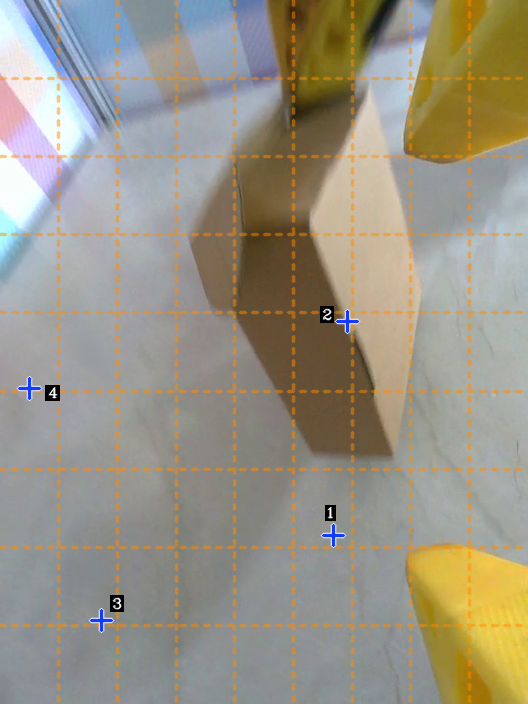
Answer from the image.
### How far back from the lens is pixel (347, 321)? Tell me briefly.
About 18.1 centimetres from the camera.

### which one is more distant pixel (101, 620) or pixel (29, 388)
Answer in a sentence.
The farther one is pixel (29, 388).

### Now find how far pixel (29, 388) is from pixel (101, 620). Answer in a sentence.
The distance is about 23.8 centimetres.

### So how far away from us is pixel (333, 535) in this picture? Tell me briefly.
Looks like 25.8 centimetres.

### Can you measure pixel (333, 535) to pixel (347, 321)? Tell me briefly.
approx 14.4 centimetres

